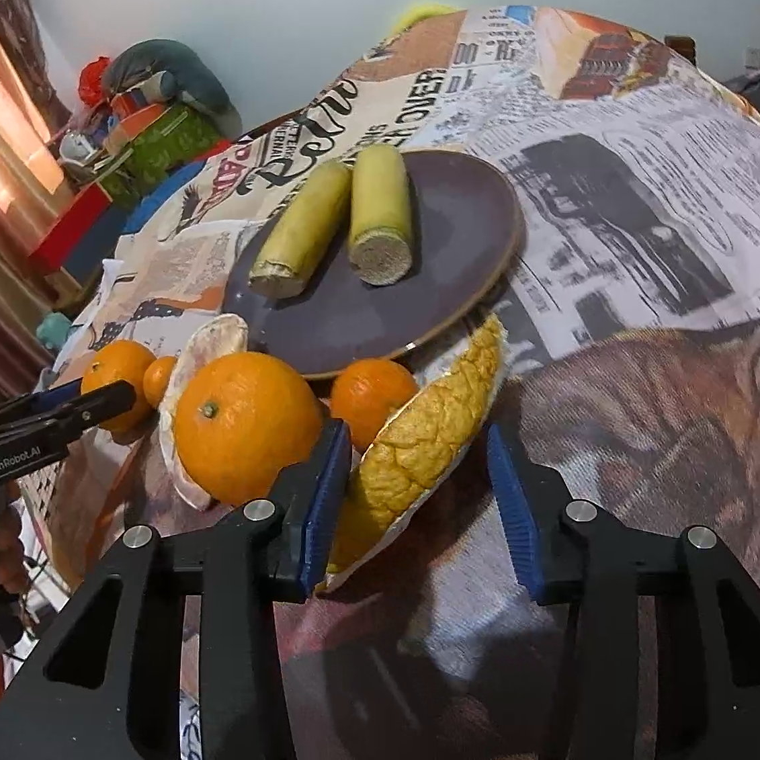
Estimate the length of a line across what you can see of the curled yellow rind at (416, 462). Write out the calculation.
Real size ≈ 2.1 cm
Edge pixels: (380, 430), (437, 481)
Apparent size = sqrt((437 - 380)^2 + (481 - 430)^2) = 76 px
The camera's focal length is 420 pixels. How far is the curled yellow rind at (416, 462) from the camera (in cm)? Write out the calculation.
Distance = focal length * real size / apparent size = 420 * 2.1 / 76 = 11.6 cm
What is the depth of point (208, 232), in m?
0.339
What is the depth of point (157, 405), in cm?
20.7
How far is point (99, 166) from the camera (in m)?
1.229
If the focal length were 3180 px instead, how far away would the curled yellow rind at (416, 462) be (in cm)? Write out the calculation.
Distance = focal length * real size / apparent size = 3180 * 2.1 / 76 = 87.9 cm
